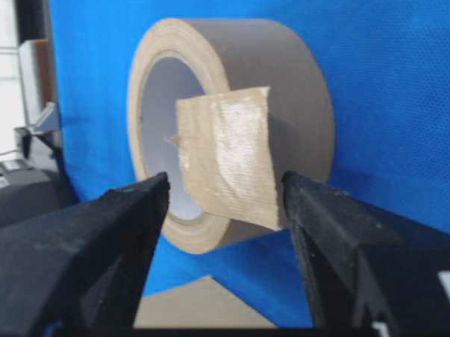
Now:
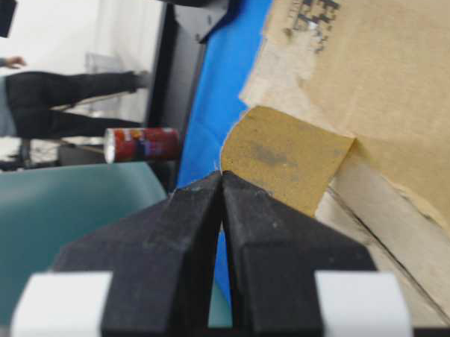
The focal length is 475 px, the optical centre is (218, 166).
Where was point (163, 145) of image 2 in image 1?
out of view
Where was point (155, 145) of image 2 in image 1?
out of view
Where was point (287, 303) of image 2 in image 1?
on the gripper
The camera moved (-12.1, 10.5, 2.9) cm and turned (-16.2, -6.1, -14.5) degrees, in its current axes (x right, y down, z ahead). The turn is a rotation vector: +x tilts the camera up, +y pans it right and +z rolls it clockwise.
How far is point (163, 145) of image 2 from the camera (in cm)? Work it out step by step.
Same point in image 1: out of view, so can't triangulate
Depth by eye ≈ 77.1 cm
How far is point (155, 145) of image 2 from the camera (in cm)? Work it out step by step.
Same point in image 1: out of view, so can't triangulate
Depth by eye ≈ 76.3 cm
